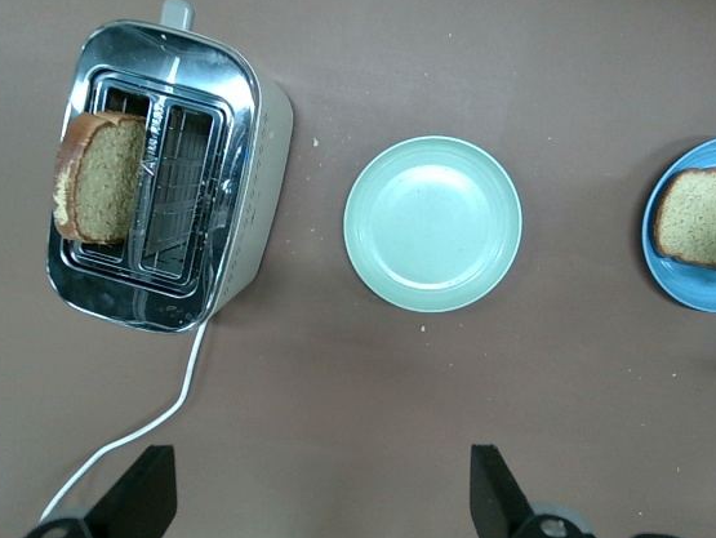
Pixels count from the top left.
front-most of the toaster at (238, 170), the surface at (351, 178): The toaster at (238, 170)
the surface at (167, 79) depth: 38.5 cm
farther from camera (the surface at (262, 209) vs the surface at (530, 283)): The surface at (530, 283)
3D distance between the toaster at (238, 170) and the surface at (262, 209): 10.0 cm
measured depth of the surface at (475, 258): 58.1 cm
